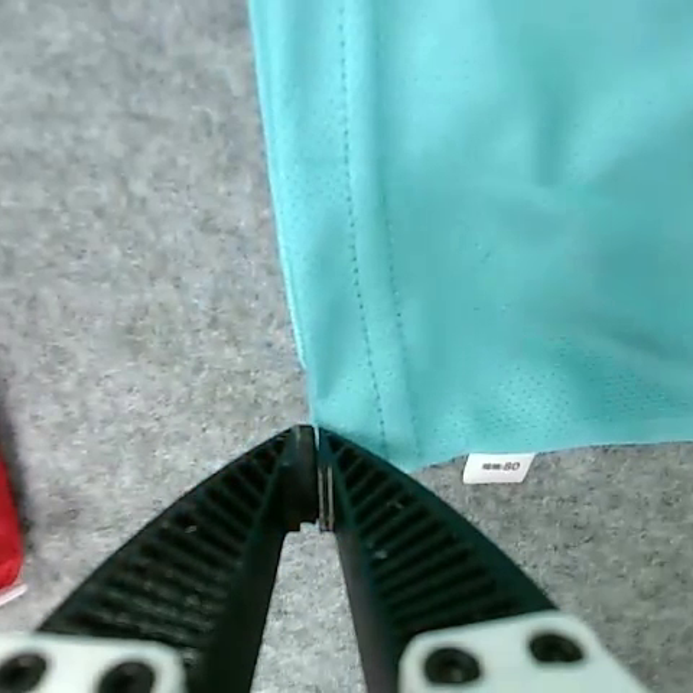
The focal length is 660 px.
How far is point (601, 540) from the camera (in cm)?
16.6
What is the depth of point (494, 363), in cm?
13.9
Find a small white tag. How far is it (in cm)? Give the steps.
Pixel: (484, 468)
Endpoints: (464, 468), (529, 468)
Size in the image = 529 - 464 = 65 px
Actual size: about 1.6 cm
Depth = focal length * actual size / size in the image = 660 * 1.6 / 65 = 16.2 cm
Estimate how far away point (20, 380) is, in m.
0.147
